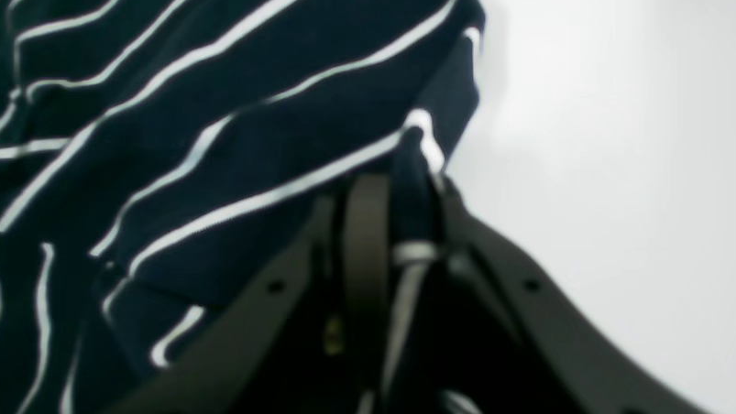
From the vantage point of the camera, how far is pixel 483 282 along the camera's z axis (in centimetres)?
8.3

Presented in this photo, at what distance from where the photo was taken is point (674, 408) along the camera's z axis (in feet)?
0.181

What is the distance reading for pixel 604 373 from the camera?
0.061 meters

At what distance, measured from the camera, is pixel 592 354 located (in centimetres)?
6.4

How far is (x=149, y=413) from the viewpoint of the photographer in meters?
0.058

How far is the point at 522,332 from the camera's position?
0.071m

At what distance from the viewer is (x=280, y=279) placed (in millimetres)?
86

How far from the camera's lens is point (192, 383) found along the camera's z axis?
6.3cm
